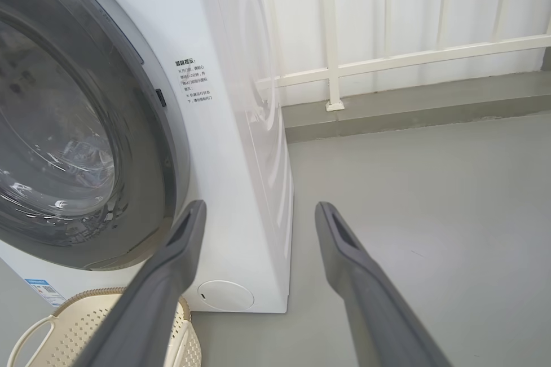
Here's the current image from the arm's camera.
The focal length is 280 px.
**Question:** Any idea how wide the warning sticker at (192,70) is in inches? Format: JSON
**Answer:** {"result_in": 1.2}

